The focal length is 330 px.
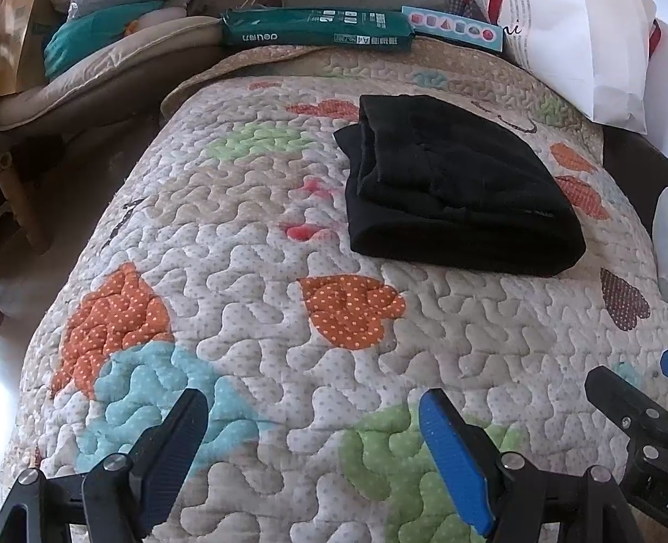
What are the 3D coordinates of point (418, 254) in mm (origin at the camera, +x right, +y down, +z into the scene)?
(57, -12, 220)

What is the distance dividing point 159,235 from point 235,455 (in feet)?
0.530

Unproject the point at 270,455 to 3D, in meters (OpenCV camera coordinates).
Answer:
(-0.027, 0.080, 0.128)

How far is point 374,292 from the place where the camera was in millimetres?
202

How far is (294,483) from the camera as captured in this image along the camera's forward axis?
121 mm

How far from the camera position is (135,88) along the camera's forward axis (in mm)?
426

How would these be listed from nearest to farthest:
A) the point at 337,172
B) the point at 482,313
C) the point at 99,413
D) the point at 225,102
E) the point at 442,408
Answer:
the point at 442,408 < the point at 99,413 < the point at 482,313 < the point at 337,172 < the point at 225,102

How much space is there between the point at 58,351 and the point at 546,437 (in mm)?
301

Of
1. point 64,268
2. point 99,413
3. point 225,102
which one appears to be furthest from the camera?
point 64,268

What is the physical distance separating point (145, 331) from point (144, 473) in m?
0.118

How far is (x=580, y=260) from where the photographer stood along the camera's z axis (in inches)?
10.06

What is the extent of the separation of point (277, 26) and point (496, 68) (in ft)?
1.337

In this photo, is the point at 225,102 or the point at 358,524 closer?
the point at 358,524

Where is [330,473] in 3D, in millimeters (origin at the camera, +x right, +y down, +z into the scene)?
(-1, 87, 126)

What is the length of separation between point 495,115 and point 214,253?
0.465 meters

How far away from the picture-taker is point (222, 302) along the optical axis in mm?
179

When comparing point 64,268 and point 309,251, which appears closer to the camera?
point 309,251

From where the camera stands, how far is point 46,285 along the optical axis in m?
0.571

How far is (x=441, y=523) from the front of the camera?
11.2cm

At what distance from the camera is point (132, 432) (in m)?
0.123

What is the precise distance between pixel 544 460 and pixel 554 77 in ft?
2.099

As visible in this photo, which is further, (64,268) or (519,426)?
(64,268)

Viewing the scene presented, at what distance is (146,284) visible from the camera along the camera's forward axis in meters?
0.184
